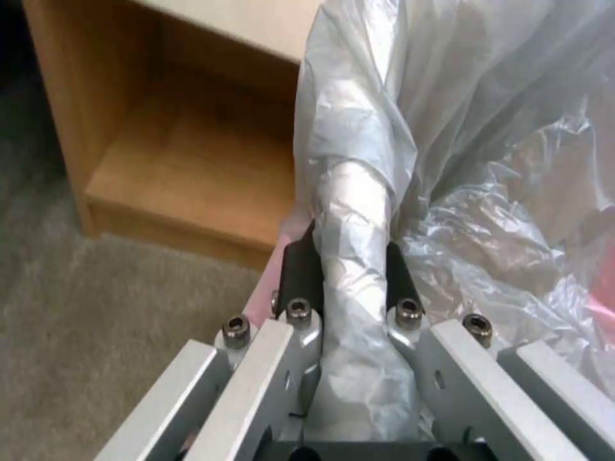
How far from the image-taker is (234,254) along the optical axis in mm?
477

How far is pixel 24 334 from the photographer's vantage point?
1.213ft

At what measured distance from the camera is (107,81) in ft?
1.366

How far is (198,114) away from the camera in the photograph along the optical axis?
21.47 inches

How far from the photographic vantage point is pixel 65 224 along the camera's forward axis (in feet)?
1.456

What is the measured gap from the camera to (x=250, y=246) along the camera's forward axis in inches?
18.04

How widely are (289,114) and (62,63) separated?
37.6cm

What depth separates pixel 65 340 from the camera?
0.380m

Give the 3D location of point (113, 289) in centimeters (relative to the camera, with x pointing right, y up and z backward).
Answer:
(-26.6, -6.2, -42.3)

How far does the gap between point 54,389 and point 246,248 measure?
257 millimetres

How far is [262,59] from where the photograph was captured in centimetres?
60.3

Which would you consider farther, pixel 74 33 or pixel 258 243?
pixel 258 243

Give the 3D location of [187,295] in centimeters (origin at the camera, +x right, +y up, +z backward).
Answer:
(-17.6, -7.2, -45.4)

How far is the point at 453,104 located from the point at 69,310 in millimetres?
464

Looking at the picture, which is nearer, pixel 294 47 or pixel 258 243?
pixel 294 47

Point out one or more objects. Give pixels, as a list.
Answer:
- bag (355, 269)

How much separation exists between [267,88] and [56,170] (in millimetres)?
370

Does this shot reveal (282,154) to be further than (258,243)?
Yes
